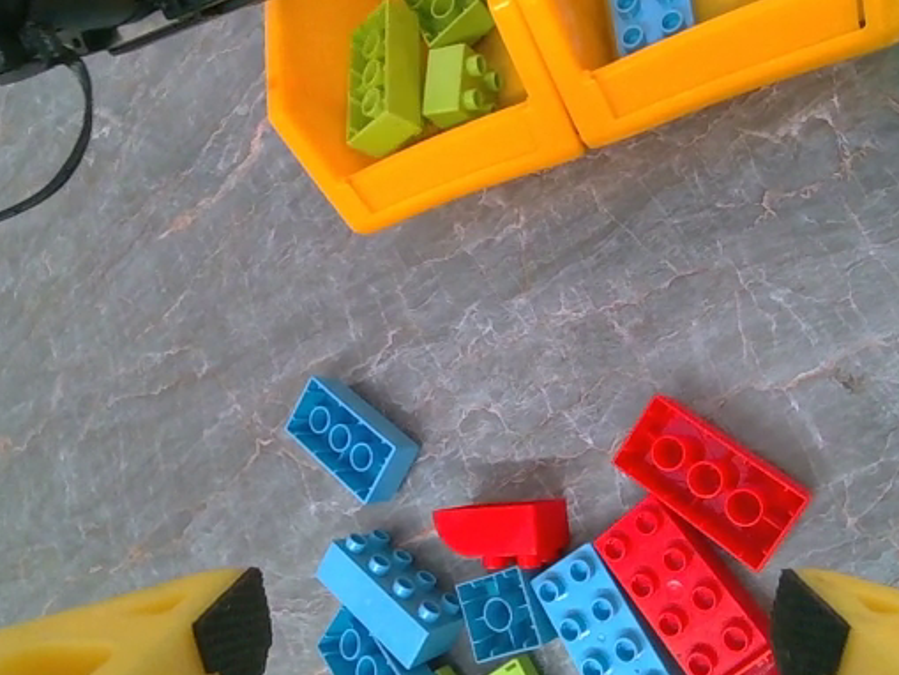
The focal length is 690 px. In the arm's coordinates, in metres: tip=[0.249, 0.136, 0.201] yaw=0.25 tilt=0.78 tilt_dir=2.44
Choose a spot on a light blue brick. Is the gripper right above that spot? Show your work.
Light blue brick: pixel (396, 598)
Where the gripper would land: (761, 509)
Gap right in the picture ~ -0.149 m
Gap up in the picture ~ -0.042 m
Picture right, in the arm's axes = (cos(yaw), sin(yaw)) = (cos(0.25), sin(0.25)) = (0.969, 0.247)
Picture up, in the arm's axes = (-sin(yaw), cos(yaw)) = (-0.247, 0.969)
Move = gap right * picture right + gap up * picture up = -0.149 * (0.969, 0.247) + (-0.042) * (-0.247, 0.969) = (-0.134, -0.078) m
Target = tip + move = (0.249, 0.136) + (-0.134, -0.078) = (0.115, 0.058) m
Distance to move = sqrt((-0.134)**2 + (-0.078)**2) = 0.155 m
Lined up (within 0.02 m)? 0.155 >= 0.02, so no
